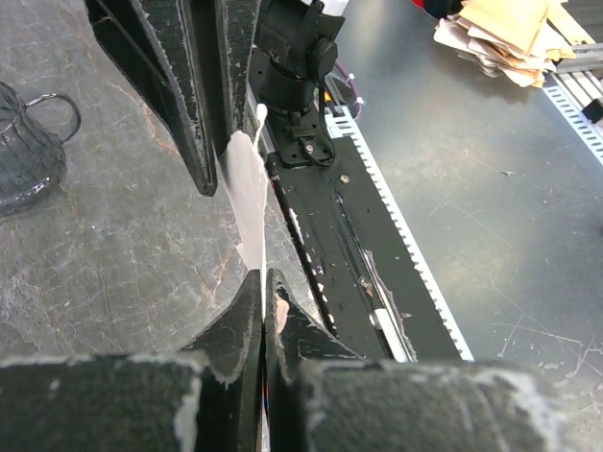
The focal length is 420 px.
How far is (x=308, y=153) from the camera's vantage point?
1.612 feet

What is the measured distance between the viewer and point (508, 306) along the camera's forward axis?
45.9 centimetres

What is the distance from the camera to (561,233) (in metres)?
0.528

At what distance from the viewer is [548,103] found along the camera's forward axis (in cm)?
65.4

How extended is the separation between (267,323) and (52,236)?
0.371 m

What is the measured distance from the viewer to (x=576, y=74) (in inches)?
27.92

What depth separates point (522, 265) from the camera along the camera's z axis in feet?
1.609

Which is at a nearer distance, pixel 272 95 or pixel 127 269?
pixel 127 269

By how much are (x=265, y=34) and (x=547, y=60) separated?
1.572 ft

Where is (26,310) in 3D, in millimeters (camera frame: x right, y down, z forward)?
(-243, 75, 347)

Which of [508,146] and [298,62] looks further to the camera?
[508,146]

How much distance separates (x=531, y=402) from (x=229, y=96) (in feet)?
0.403

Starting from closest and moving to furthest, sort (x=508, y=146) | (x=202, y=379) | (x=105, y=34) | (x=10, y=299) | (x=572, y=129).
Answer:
(x=202, y=379) < (x=105, y=34) < (x=10, y=299) < (x=508, y=146) < (x=572, y=129)

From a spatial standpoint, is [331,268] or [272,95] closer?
[331,268]

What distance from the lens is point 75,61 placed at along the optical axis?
1.627 feet

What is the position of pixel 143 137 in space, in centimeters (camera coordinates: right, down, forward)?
(-18.1, -10.1, 46.3)

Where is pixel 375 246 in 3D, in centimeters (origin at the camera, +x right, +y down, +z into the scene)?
(7.9, 2.2, 45.8)

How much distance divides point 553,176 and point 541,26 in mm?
248

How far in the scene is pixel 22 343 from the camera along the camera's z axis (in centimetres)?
33.3

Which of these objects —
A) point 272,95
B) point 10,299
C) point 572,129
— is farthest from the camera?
point 572,129

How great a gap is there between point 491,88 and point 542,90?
0.091 m

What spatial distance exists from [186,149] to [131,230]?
29.3 centimetres

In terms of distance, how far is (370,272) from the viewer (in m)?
0.442
